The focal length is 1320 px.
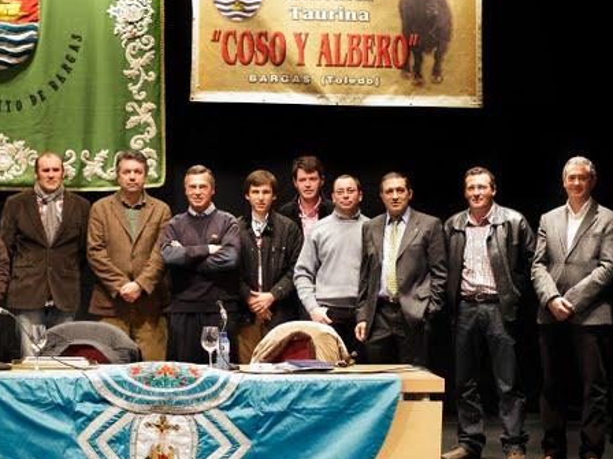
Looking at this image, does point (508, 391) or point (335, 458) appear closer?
point (335, 458)

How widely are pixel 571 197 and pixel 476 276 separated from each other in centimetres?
62

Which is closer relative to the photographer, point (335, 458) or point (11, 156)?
point (335, 458)

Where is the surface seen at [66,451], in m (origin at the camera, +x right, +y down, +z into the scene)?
(-0.81, 0.75, 4.45)

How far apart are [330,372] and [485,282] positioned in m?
2.17

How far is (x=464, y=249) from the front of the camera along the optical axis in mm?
6827

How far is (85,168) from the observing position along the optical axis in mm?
7680

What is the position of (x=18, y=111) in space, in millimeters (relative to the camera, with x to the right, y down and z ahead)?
(-1676, -690, 7629)

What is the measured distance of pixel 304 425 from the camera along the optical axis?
456cm

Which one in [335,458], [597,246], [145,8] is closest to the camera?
[335,458]

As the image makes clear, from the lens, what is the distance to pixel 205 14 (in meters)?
7.77

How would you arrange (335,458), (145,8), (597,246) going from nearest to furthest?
1. (335,458)
2. (597,246)
3. (145,8)

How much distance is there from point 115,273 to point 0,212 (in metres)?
1.32

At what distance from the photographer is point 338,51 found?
7883 millimetres

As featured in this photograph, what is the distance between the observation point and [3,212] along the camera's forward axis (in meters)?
7.18

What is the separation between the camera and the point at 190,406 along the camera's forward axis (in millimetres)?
4475

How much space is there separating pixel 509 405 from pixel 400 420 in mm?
2258

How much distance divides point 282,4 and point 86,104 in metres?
1.29

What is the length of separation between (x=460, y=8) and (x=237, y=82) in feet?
4.68

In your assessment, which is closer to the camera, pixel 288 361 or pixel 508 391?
pixel 288 361

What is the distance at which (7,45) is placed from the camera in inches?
298

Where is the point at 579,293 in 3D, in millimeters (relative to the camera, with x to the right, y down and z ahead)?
(1302, 305, 6432)

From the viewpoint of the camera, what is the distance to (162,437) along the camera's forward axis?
4468 mm
